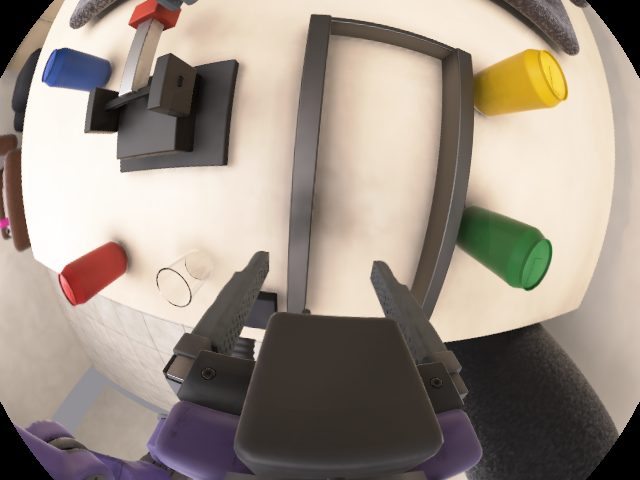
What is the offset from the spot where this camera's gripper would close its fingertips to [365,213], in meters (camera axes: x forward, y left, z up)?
(0.056, -0.047, 0.048)

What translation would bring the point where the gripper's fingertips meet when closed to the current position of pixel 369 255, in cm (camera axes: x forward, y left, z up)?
(7.1, -5.5, 0.3)

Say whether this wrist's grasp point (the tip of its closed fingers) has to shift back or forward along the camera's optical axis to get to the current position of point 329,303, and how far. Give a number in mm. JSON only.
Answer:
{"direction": "forward", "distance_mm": 92}

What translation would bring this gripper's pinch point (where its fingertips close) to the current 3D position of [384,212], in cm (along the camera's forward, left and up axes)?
(5.5, -6.8, 5.0)

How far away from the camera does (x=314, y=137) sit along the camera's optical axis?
16.4 cm

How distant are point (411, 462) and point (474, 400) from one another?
1.661 ft

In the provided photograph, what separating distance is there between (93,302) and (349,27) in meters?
2.796

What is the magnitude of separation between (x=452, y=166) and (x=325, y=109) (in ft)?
0.450

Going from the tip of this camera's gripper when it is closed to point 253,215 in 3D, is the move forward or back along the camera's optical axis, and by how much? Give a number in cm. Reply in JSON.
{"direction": "forward", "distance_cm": 5.7}

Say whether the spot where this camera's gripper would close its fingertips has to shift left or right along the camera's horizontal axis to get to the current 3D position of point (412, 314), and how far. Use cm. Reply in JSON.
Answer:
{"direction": "right", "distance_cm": 4.7}

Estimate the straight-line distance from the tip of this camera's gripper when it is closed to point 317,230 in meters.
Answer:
0.069

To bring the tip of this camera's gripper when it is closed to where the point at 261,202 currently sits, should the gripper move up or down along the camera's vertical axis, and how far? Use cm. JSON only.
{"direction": "up", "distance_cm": 6.0}

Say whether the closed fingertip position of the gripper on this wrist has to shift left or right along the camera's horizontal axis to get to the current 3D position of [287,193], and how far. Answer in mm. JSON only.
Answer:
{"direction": "left", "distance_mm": 34}

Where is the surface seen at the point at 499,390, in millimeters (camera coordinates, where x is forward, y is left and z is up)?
(245, -355, -297)

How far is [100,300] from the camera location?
1.266m

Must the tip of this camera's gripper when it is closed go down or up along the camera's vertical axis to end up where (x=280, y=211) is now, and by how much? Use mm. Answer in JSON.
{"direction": "up", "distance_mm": 50}

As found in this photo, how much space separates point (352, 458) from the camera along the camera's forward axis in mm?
18

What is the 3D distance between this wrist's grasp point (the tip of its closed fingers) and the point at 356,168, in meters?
0.107

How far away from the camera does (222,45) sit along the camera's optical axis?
6.19 inches

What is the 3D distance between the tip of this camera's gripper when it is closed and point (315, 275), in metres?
0.082
